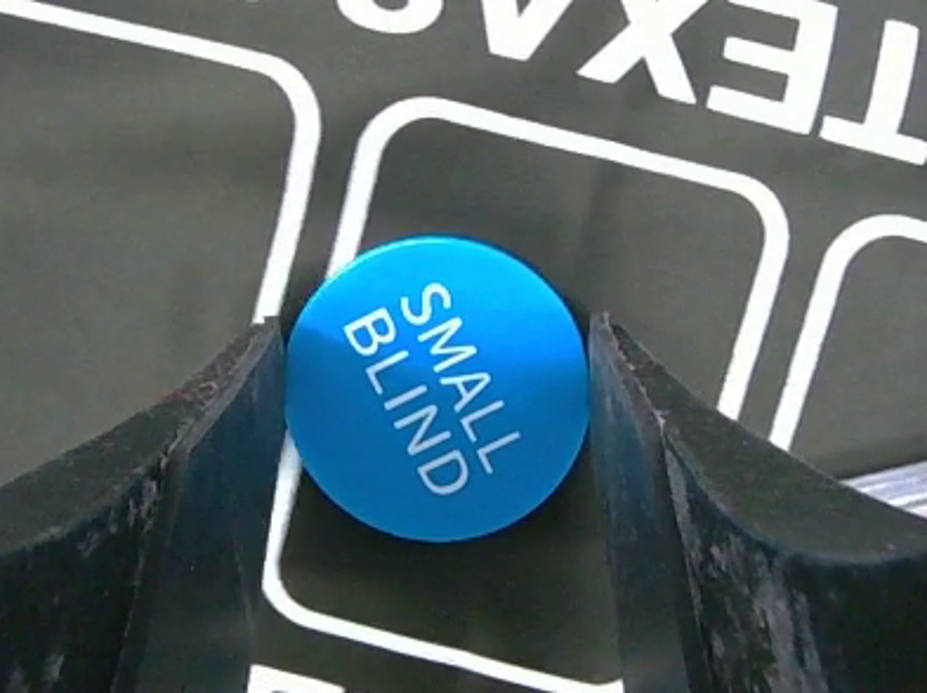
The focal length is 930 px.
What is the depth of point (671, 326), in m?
0.155
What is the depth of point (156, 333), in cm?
15.7
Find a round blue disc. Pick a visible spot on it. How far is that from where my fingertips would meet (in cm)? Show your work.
Where the fingertips would meet: at (437, 349), depth ~ 14.9 cm
Round blue disc: at (435, 361), depth ~ 14.6 cm
Ahead = object depth - fingertip depth = 14.6 - 14.9 = -0.3 cm
Right of the fingertips ~ 0.0 cm
Down from the fingertips ~ 0.2 cm
Total distance = sqrt(ahead**2 + right**2 + down**2) = sqrt((-0.3)**2 + 0.0**2 + 0.2**2) = 0.4 cm
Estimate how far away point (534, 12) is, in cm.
15.1
